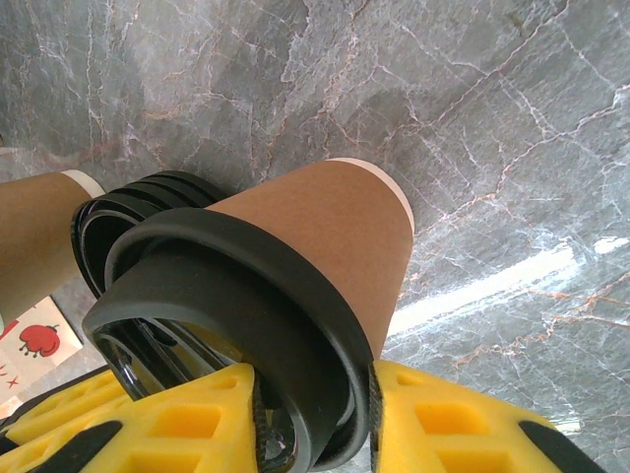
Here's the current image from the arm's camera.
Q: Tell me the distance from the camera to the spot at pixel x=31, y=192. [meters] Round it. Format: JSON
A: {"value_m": 0.23}
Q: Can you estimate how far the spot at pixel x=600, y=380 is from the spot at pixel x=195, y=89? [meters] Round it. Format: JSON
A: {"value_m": 0.22}
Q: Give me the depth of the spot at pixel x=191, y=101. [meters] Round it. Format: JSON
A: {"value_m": 0.19}
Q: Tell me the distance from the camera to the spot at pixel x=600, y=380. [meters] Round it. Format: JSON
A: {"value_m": 0.16}
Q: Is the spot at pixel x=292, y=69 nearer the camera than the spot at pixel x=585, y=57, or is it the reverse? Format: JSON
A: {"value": "spot at pixel x=585, y=57"}
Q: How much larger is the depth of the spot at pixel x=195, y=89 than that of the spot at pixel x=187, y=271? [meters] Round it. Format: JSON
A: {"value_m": 0.09}
